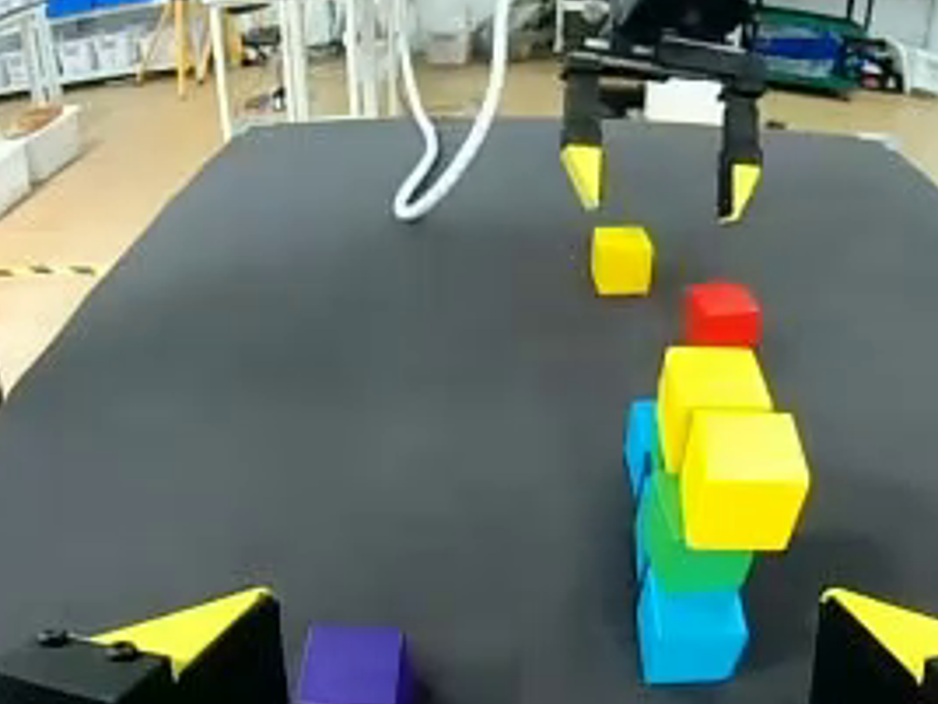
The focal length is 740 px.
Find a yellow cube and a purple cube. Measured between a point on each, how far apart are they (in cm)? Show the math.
Yellow cube: pixel (743, 481), depth ≈ 19.2 cm
Purple cube: pixel (355, 691), depth ≈ 19.1 cm
Offset in the image plane ≈ 12.6 cm
Depth offset = 19.2 - 19.1 = 0.1 cm
Distance = √(offset in the image plane² + depth offset²) = √(12.6² + 0.1²) = 12.6 cm
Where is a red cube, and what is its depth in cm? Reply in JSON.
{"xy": [719, 313], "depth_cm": 37.5}
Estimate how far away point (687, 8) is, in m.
0.400
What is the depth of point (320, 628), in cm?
20.7
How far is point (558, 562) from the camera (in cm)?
27.5
